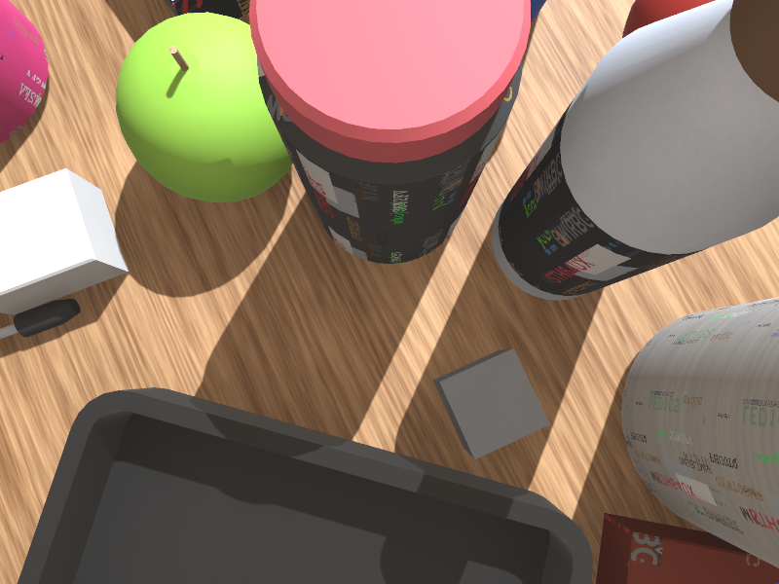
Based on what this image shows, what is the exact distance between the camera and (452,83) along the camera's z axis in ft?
0.37

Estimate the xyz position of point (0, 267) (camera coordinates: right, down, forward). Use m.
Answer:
(-0.147, -0.009, 0.206)

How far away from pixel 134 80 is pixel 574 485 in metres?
0.22

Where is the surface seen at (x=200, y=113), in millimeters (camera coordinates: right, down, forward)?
(-62, -59, 180)

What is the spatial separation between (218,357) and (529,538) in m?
0.15

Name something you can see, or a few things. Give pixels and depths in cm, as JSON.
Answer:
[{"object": "cube", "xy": [491, 402], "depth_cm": 19.8}]

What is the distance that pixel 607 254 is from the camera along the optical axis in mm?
151

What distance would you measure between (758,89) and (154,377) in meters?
0.22

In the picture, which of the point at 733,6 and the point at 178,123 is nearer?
the point at 733,6

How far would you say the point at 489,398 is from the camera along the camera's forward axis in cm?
19.8

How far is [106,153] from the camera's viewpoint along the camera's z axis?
242 millimetres

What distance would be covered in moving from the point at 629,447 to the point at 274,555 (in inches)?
5.79

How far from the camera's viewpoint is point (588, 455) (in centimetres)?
22.5

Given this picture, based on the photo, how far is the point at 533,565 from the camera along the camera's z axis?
216 mm

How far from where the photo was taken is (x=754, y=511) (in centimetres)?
14.6

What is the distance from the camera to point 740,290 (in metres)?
0.23

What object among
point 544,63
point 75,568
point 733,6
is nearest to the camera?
point 733,6
